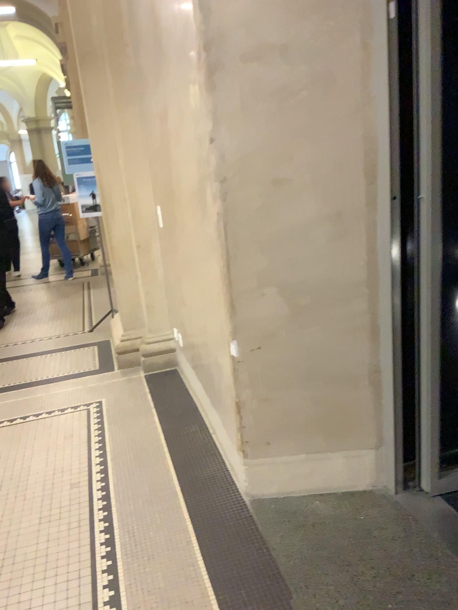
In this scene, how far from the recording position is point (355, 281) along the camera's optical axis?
6.73 feet

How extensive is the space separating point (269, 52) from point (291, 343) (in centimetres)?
111

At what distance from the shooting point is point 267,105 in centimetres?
187

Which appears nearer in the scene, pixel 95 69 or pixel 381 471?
pixel 381 471

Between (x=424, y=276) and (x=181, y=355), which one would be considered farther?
(x=181, y=355)

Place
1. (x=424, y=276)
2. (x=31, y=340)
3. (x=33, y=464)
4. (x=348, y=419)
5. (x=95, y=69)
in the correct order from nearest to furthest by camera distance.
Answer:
(x=424, y=276) < (x=348, y=419) < (x=33, y=464) < (x=95, y=69) < (x=31, y=340)

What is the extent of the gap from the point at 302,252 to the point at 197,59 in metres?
0.82

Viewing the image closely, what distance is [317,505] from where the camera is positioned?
7.25 feet

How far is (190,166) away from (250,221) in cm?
45

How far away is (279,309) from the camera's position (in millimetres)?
2078

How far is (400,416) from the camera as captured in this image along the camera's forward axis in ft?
7.21

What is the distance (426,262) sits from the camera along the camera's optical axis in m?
1.93

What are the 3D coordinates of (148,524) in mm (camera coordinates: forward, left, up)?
(2188, 353, -953)

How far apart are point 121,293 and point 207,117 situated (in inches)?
90.7

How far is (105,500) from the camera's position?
7.80 feet

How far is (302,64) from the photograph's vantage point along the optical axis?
6.00ft

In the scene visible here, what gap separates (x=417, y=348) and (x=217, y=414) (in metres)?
1.06

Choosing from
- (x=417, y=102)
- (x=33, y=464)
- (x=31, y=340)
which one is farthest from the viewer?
(x=31, y=340)

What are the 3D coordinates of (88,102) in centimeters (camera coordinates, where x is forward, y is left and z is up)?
(359, 100, 142)

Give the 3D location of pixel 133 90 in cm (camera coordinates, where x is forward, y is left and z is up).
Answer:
(345, 65, 145)

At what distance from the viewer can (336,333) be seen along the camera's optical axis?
6.91ft

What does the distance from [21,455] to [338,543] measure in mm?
1836

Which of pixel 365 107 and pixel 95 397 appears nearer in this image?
pixel 365 107
